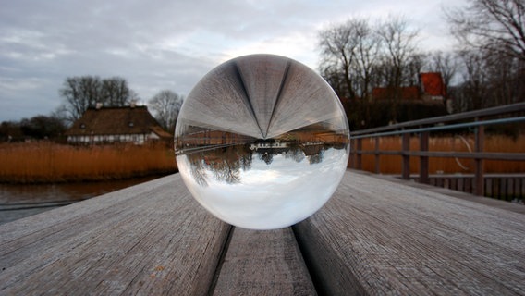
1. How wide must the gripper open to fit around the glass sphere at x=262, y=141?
3.1 in
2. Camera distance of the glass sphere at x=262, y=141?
6.7 in
